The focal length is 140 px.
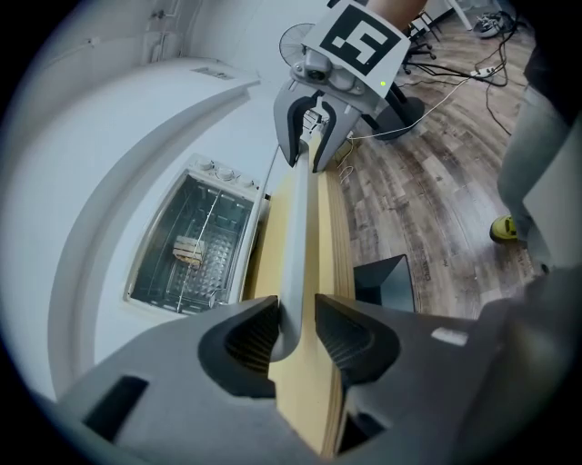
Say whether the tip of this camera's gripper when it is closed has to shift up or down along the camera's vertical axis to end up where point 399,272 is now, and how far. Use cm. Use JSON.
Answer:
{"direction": "down", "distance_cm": 16.4}

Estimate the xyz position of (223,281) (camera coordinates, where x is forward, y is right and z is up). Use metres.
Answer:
(0.457, -0.264, -0.192)

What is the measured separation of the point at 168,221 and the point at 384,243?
1.00 m

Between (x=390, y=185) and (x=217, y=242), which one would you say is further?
(x=390, y=185)

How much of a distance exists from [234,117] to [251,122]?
182 mm

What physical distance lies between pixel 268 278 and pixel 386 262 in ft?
2.40

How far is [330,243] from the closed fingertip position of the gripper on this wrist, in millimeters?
57

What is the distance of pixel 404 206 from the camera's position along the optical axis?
71.1 centimetres

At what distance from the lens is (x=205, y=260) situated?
45.2 centimetres

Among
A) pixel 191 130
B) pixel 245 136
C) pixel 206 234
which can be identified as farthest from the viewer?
pixel 245 136

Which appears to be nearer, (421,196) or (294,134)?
(294,134)

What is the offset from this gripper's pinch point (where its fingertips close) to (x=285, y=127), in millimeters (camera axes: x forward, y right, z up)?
(41, -19, 185)

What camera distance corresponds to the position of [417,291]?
1.667ft

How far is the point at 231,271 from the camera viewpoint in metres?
0.47

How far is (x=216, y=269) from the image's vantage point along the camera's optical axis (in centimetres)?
46.3

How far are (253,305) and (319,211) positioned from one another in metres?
0.12

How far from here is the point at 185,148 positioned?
0.69 metres

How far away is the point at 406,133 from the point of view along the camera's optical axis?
76.7 centimetres

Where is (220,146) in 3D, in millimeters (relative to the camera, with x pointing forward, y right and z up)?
(843, -543, 614)

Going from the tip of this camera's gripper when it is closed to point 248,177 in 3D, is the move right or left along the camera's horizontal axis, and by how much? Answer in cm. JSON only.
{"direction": "left", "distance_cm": 14.4}

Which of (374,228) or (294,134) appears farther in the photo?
(374,228)

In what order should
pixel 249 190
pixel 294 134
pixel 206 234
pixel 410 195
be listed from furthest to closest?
pixel 410 195 → pixel 206 234 → pixel 249 190 → pixel 294 134

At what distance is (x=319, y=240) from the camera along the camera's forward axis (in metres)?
0.15

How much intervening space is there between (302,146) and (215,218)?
17.02 inches

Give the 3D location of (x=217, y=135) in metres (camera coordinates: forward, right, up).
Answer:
(0.866, -0.601, 0.741)

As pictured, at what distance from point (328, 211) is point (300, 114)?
0.14m

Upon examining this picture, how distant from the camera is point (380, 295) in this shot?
61.1cm
